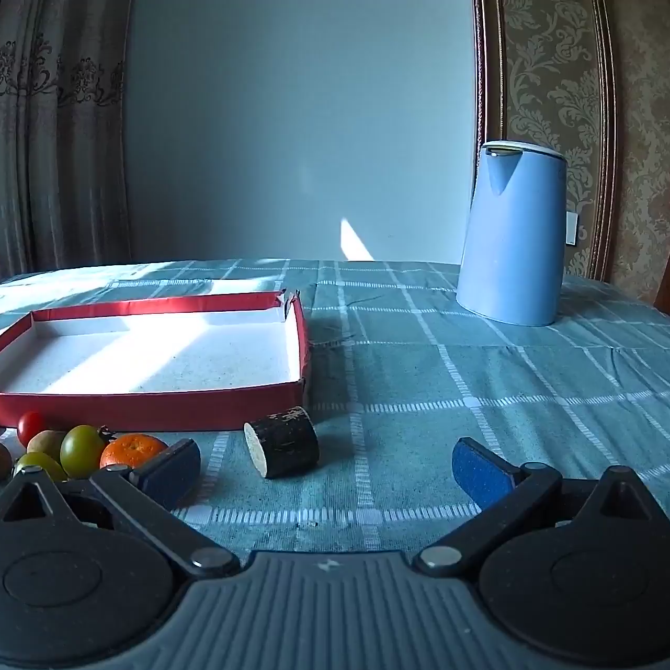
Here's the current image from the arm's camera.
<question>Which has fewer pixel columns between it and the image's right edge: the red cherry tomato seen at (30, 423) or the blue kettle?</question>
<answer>the blue kettle</answer>
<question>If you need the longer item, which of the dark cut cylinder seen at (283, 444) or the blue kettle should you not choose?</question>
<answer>the dark cut cylinder</answer>
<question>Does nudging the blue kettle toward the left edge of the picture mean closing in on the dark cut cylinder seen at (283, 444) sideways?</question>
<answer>yes</answer>
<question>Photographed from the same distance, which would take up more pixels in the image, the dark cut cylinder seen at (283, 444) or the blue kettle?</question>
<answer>the blue kettle</answer>
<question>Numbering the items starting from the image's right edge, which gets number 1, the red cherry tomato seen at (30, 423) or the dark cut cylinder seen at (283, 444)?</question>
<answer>the dark cut cylinder</answer>
